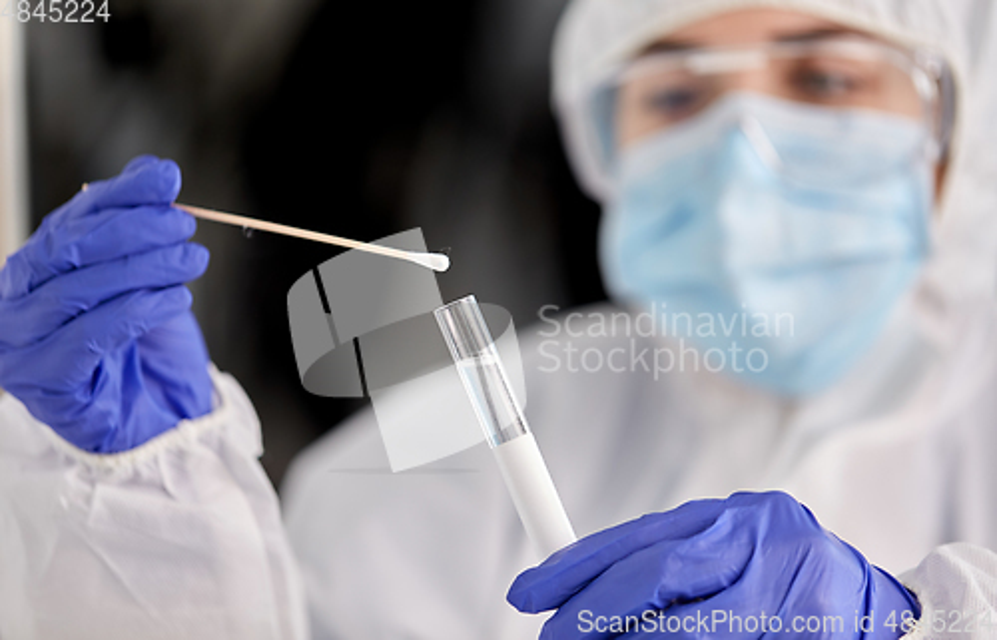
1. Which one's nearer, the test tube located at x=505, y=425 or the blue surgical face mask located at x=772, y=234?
test tube
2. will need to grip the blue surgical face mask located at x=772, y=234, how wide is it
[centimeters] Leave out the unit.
17.0
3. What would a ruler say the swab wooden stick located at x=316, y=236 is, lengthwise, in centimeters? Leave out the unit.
13.1
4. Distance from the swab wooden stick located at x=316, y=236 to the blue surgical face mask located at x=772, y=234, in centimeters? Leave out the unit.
27.5
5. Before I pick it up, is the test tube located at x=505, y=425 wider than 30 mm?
No
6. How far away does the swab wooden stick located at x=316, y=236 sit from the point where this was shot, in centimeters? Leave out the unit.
38.5
